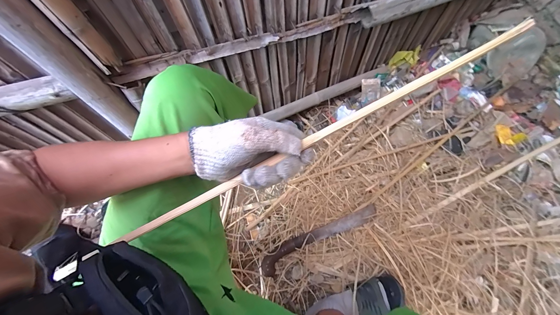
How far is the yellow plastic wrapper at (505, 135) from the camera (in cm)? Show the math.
Opposite edges: (503, 124), (503, 144)
True span ~ 7.1 cm
Apparent span = 144 - 124 = 20 px
Focal length ~ 240 px
Distance = focal length * true span / apparent span = 240 * 7.1 / 20 = 85.2 cm
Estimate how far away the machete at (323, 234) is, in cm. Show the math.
Opposite edges: (261, 268), (373, 204)
True span ~ 40.3 cm
Apparent span = sqrt((373 - 261)**2 + (268 - 204)**2) = 129 px
Distance = focal length * true span / apparent span = 240 * 40.3 / 129 = 75.0 cm
